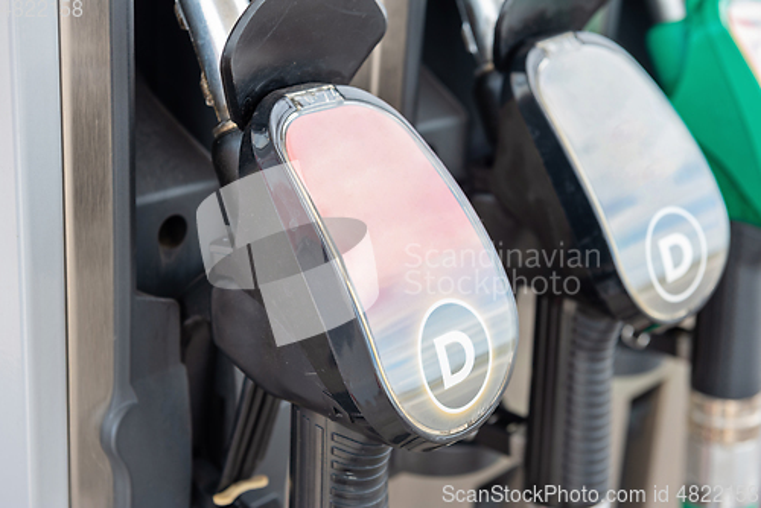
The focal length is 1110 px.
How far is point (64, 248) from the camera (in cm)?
57.7
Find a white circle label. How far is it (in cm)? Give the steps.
Pixel: (676, 253)
Edges: (675, 207), (676, 301)
Span in pixels = √((676 - 675)² + (301 - 207)²) = 94 px
True span ≈ 5.5 cm
Depth = focal length × true span / span in pixels = 1110 × 5.5 / 94 = 64.9 cm
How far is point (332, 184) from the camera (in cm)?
52.9
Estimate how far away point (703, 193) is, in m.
0.665
